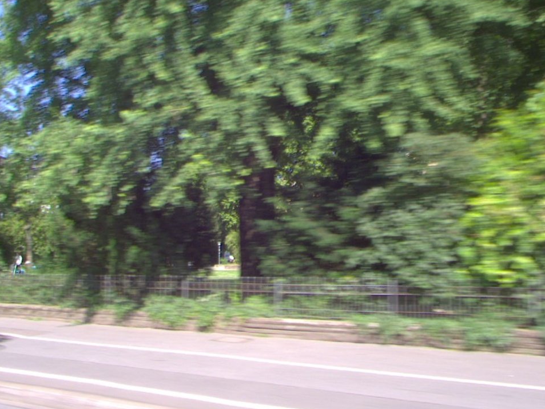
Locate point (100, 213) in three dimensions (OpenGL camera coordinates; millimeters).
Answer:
(-3818, -178, -12209)

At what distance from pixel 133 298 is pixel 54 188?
460 cm

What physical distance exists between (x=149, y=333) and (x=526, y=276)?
21.1 ft

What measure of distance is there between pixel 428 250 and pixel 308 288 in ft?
7.09

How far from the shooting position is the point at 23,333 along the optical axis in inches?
395

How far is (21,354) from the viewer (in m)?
7.88

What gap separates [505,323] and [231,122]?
512 cm

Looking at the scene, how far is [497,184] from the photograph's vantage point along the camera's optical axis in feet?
29.9

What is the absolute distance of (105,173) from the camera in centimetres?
917

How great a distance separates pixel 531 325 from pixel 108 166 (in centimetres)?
693

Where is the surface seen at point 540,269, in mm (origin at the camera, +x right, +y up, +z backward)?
(3867, -923, -8339)

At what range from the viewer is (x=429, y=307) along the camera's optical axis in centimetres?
929

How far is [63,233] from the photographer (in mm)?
12245

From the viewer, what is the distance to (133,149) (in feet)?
30.5

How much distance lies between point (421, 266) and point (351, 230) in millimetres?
1477

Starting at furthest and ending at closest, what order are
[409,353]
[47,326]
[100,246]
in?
[100,246], [47,326], [409,353]

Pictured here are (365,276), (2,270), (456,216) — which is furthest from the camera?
(2,270)

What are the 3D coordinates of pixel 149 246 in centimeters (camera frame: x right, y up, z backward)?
(-250, -83, -1123)

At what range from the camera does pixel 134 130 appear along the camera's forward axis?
9.34 metres

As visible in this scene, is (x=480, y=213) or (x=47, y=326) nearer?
(x=480, y=213)

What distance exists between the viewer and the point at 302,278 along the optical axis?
10.1 meters

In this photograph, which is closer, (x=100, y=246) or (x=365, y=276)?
(x=365, y=276)
